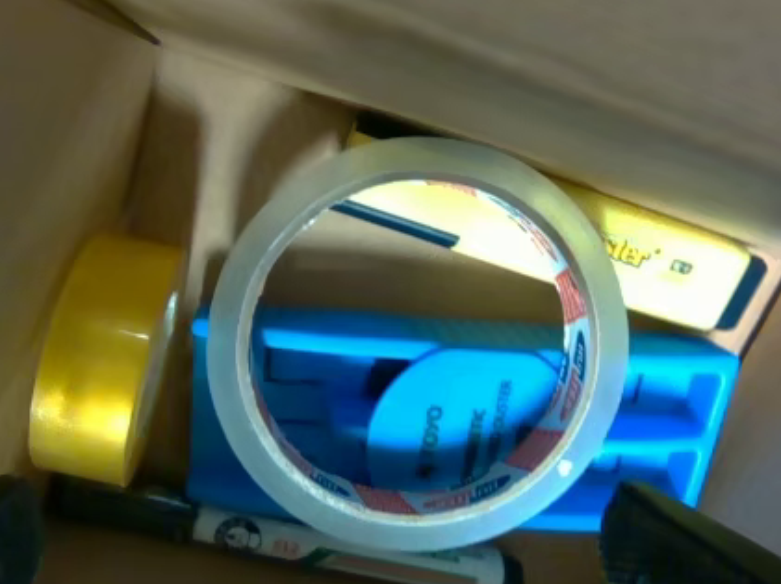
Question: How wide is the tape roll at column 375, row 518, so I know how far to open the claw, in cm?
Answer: Somewhere near 9.1cm.

